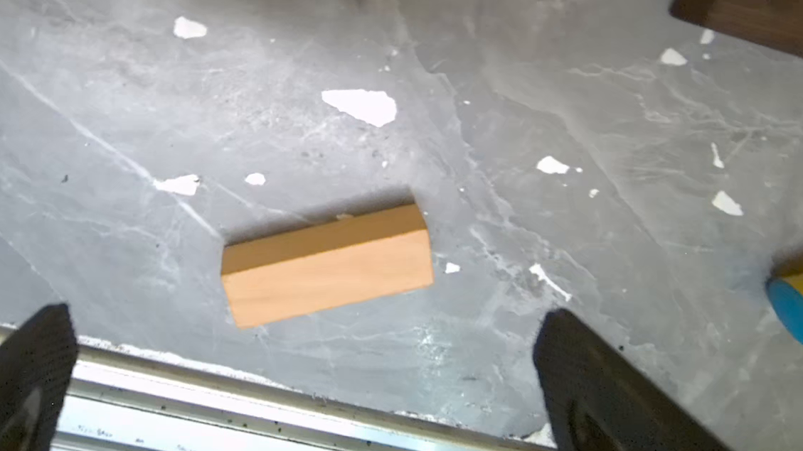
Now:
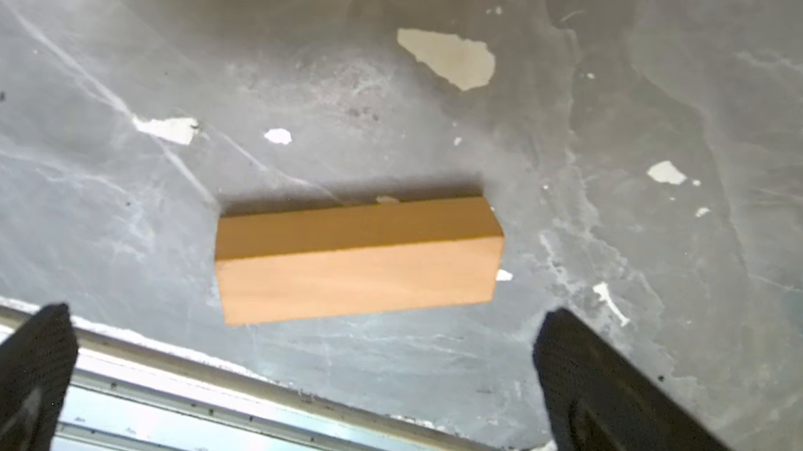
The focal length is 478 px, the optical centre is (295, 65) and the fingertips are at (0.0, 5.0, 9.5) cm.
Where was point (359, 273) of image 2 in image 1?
[328, 273]
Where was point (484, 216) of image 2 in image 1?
[416, 217]
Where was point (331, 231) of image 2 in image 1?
[303, 243]
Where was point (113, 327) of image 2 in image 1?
[157, 352]
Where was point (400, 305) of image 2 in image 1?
[365, 295]
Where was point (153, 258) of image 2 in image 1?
[180, 287]
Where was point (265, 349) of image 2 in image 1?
[277, 357]
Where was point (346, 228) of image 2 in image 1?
[314, 239]
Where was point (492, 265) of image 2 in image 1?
[425, 253]
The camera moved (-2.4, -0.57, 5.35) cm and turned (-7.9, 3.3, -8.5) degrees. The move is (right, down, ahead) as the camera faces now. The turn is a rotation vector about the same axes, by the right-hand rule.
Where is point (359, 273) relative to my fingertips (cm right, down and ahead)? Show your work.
In image 1: (328, 273)
Lens distortion: small
Corrected for the turn = (328, 273) rotated by (7.9, -3.3, 8.5) degrees = (275, 199)
Shift in x = 275 - 359 = -84 px
Pixels from centre = 275 - 295 = -20 px
Depth = (focal length * move right - pixels from centre * move ahead) / shift = (478 * (-2.4) - (-20) * 5.35) / (-84) = (-1147.2 - (-107)) / (-84) = -1040.2 / (-84) = 12.4 cm
Right of the camera ≈ 1.7 cm
Down from the camera ≈ 5.1 cm
From the fingertips = (right, down, depth) - fingertips = (1.7, 5.1, 12.4) - (0.0, 5.0, 9.5) = (1.7, 0.1, 2.9) cm
Between the fingers? no
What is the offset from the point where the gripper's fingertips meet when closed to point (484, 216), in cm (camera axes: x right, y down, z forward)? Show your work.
In image 1: (416, 217)
Lens distortion: small
Corrected for the turn = (416, 217) rotated by (7.9, -3.3, 8.5) degrees = (366, 159)
Shift in x = 366 - 484 = -118 px
Pixels from centre = 366 - 295 = 71 px
Depth = (focal length * move right - pixels from centre * move ahead) / shift = (478 * (-2.4) - 71 * 5.35) / (-118) = (-1147.2 - 379.85) / (-118) = -1527.05 / (-118) = 12.9 cm
Right of the camera ≈ 5.2 cm
Down from the camera ≈ 3.9 cm
From the fingertips = (right, down, depth) - fingertips = (5.2, 3.9, 12.9) - (0.0, 5.0, 9.5) = (5.2, -1.1, 3.4) cm
Between the fingers? no
